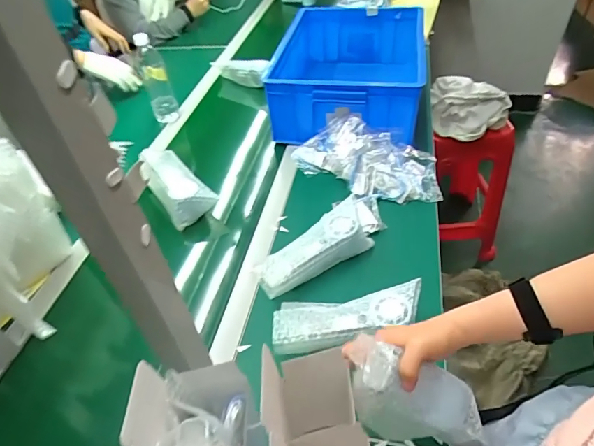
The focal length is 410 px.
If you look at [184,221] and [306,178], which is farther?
[306,178]

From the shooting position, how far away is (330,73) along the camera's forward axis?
127.5cm

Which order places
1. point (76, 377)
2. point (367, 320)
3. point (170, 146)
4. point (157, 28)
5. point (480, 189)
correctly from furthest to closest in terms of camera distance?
point (480, 189) > point (157, 28) > point (170, 146) > point (76, 377) > point (367, 320)

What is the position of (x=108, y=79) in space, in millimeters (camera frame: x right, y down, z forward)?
(-535, -408, 1171)

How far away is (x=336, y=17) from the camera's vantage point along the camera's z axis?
108.2 centimetres

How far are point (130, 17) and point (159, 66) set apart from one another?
680mm

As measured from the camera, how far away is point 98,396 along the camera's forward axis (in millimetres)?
848

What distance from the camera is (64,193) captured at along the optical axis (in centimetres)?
29.5

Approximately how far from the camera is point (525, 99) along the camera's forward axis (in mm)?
2211

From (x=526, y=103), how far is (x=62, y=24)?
2.16 m

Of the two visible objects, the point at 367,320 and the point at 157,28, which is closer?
the point at 367,320

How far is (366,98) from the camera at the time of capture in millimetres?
857

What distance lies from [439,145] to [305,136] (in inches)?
20.60

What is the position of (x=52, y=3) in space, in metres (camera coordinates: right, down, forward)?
(-0.659, -0.591, 1.110)

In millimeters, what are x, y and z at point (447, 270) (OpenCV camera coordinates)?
(581, 182, 1592)

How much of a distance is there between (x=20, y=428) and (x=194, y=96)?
0.96 m

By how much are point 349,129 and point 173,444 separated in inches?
26.10

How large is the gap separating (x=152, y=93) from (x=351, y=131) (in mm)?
577

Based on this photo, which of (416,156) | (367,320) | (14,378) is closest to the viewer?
(367,320)

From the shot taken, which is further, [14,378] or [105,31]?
[105,31]

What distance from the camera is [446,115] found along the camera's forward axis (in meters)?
1.26

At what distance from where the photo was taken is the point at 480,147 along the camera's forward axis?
1295 millimetres

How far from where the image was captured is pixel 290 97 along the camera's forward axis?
2.958 ft
